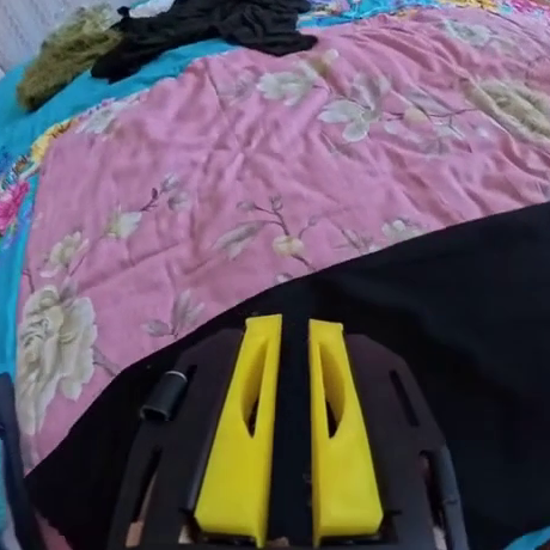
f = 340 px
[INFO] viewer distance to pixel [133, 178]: 47.3 cm
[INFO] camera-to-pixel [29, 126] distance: 77.2 cm
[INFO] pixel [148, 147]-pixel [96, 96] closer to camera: pixel [148, 147]
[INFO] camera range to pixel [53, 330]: 38.0 cm
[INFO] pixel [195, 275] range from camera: 36.8 cm
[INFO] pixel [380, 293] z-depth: 28.8 cm
